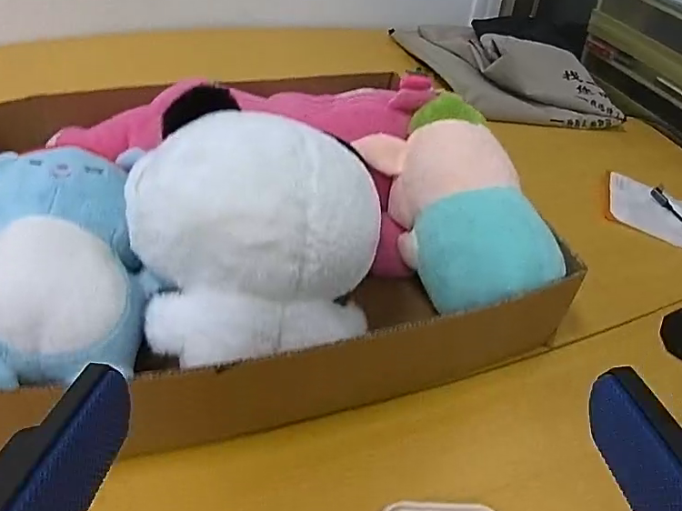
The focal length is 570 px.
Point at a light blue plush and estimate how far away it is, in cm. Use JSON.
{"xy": [76, 188], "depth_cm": 29.9}
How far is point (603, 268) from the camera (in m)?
0.483
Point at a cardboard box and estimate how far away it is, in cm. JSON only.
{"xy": [410, 348], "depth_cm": 30.3}
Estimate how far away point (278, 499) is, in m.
0.272
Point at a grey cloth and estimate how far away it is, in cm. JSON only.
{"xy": [511, 77], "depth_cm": 74.3}
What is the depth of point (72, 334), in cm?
26.2
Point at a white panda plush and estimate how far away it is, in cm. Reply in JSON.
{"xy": [254, 216], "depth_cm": 28.9}
